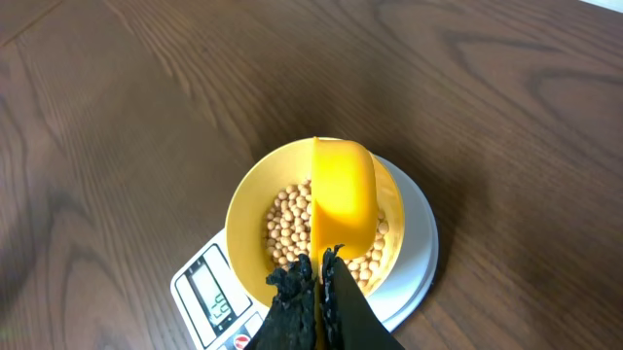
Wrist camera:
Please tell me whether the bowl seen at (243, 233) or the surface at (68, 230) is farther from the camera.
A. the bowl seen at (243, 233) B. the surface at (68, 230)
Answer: B
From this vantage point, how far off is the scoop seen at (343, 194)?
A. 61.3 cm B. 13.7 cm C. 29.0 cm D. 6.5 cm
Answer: B
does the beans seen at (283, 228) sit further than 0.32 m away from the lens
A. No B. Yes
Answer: A
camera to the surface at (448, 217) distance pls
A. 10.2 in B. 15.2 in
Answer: A
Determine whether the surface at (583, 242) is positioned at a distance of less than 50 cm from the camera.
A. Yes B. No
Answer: A
